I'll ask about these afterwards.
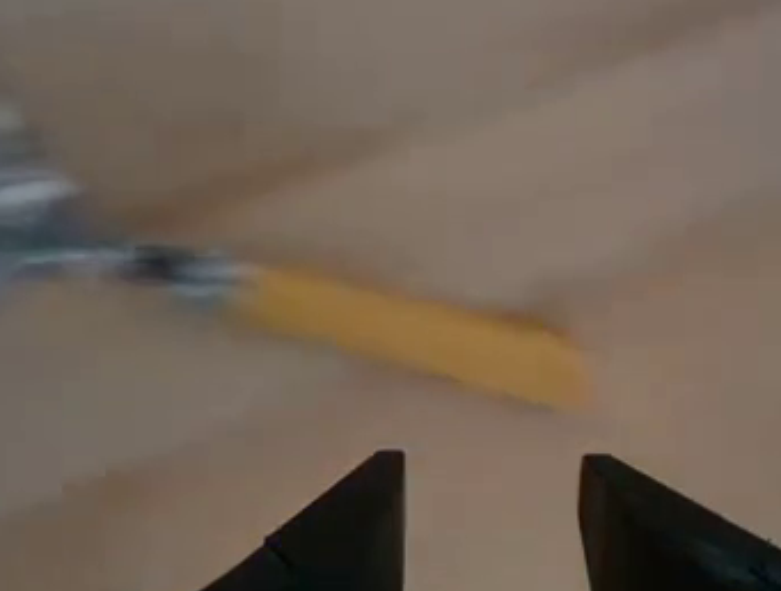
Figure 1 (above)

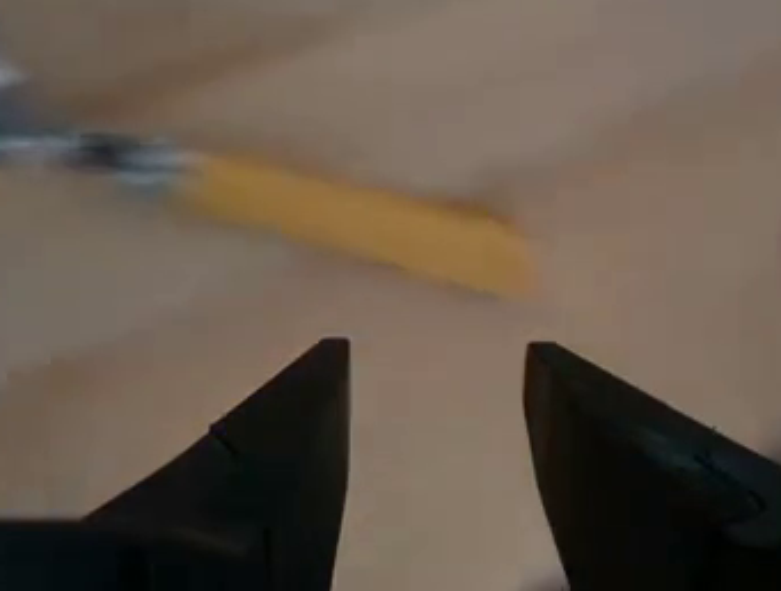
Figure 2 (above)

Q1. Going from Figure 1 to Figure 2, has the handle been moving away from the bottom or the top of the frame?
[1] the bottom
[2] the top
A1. 1

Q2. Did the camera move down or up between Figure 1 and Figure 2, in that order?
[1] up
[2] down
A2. 2

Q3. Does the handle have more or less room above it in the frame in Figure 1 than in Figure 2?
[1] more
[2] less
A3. 1

